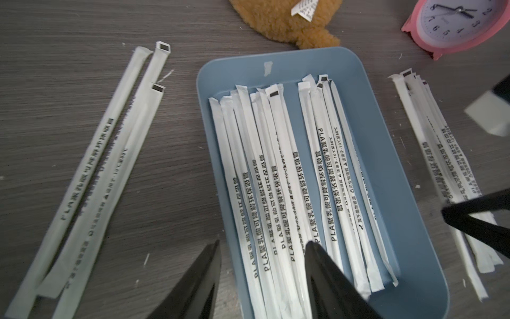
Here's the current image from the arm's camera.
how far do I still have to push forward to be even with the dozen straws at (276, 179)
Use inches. around 3.6 inches
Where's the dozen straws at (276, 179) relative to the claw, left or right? right
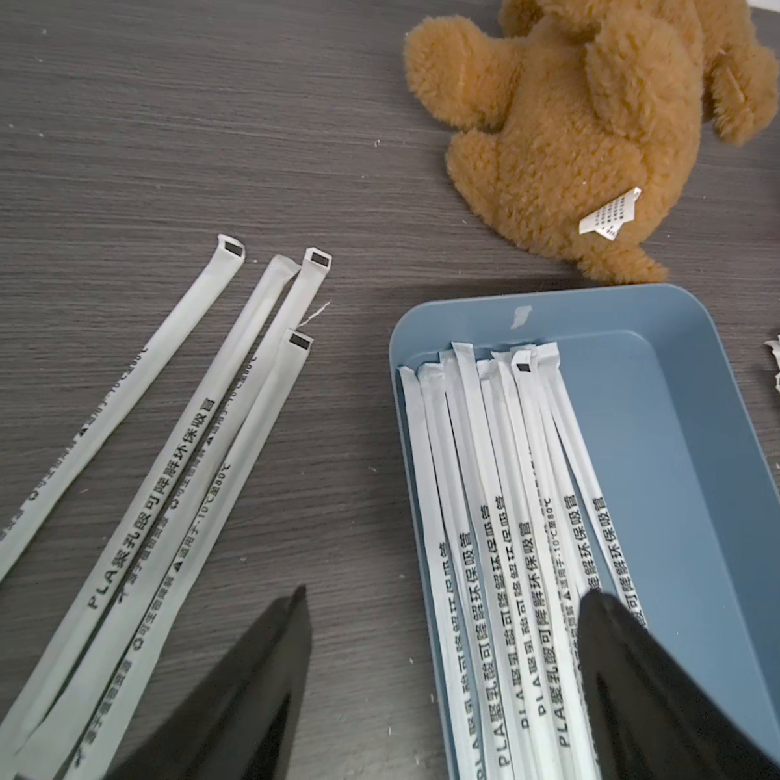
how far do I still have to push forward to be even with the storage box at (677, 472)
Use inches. around 5.4 inches
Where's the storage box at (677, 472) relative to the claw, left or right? right
